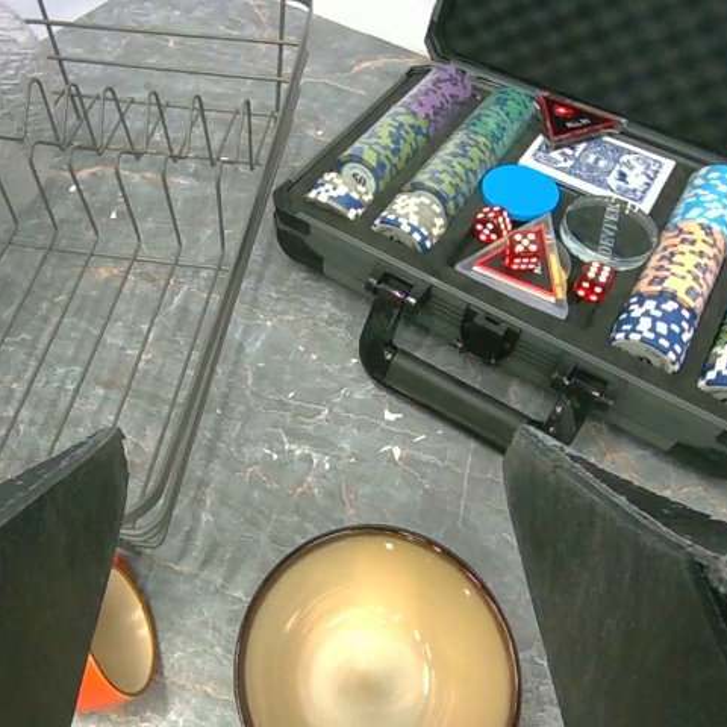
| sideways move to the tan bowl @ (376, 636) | 2.7 cm to the right |
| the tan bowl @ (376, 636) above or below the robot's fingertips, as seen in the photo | Below |
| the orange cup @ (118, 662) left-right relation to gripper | Left |
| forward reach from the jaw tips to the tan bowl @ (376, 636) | 1.2 cm |
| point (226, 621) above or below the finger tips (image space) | Below |
